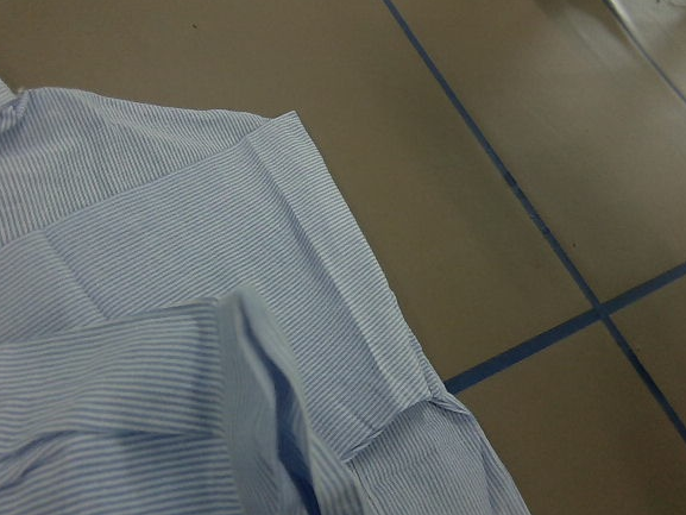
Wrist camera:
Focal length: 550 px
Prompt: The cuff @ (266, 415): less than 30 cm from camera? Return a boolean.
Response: True

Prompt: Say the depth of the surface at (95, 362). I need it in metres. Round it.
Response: 0.25

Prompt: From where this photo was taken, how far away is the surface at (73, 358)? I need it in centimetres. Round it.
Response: 25

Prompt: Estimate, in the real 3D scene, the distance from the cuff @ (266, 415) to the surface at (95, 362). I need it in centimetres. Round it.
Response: 10

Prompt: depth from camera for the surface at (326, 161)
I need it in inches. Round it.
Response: 16

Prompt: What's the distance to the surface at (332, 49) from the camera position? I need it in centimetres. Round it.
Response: 48

